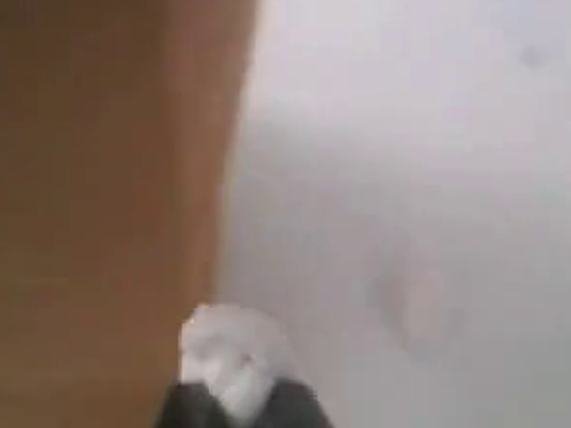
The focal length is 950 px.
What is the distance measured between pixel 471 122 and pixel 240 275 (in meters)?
0.101

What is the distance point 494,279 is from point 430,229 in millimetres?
27

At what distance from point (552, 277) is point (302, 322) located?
0.083 metres

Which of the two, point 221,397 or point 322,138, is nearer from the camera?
point 221,397

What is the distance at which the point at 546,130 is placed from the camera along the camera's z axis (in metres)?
0.347

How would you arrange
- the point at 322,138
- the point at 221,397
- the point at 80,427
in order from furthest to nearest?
the point at 322,138 > the point at 80,427 > the point at 221,397

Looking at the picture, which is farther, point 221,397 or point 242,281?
point 242,281

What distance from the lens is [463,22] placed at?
0.370 meters

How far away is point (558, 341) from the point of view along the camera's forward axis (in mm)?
312

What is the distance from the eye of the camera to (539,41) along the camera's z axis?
1.193 ft

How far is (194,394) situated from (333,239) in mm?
220

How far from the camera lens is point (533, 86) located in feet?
1.165

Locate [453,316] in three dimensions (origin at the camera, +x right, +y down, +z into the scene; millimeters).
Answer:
(55, 33, 317)

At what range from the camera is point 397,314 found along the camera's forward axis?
0.318 m

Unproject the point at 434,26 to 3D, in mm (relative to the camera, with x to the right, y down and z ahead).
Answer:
(57, -72, 369)

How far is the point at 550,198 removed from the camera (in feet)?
1.097

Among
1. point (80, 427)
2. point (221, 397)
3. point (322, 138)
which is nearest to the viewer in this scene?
point (221, 397)

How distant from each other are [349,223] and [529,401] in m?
0.082

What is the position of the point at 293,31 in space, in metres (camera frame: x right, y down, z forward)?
(0.003, -0.071, 0.371)

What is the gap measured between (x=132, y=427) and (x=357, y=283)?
88 millimetres

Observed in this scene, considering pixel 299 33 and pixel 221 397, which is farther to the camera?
pixel 299 33

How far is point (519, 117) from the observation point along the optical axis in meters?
0.350

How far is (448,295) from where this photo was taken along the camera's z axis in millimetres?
320
